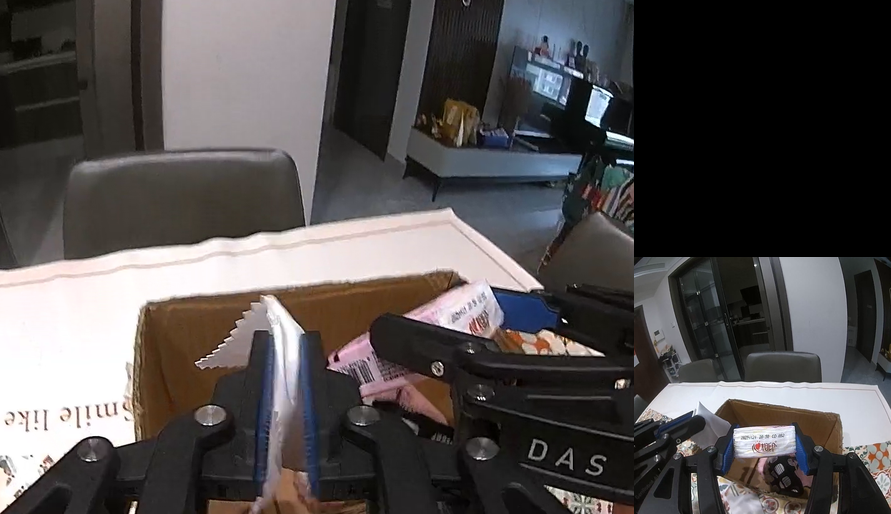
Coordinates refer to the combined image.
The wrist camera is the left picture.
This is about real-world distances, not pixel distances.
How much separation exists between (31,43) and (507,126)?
3.87 meters

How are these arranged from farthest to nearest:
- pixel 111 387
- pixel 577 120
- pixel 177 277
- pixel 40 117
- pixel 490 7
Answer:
pixel 577 120, pixel 40 117, pixel 490 7, pixel 177 277, pixel 111 387

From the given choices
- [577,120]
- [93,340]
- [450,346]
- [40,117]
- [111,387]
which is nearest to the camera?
[450,346]

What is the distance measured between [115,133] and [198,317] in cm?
128.8

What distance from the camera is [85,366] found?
1.080ft

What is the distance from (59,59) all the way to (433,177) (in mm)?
2905

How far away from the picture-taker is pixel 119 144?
1241 mm

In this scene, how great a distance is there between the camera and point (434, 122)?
2328mm

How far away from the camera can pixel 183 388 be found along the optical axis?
0.27 m

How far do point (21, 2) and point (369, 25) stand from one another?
9.614 ft

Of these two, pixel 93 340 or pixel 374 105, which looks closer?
pixel 93 340

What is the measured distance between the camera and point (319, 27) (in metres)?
1.14

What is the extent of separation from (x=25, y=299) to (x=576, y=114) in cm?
402.8

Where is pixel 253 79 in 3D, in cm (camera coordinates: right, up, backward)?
(-20.8, 59.2, -117.4)

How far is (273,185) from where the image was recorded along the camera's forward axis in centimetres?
56.8

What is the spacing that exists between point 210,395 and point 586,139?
12.770ft

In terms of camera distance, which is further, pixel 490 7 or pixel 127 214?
pixel 490 7

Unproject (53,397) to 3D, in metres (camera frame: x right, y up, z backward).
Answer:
(-0.250, -0.140, -0.289)

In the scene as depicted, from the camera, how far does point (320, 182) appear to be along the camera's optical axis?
2418mm

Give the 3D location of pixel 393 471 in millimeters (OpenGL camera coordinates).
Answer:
(14, -39, -61)

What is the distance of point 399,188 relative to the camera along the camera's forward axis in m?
2.52

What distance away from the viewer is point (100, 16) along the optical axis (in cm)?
97.2

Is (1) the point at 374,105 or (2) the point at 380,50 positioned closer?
(2) the point at 380,50
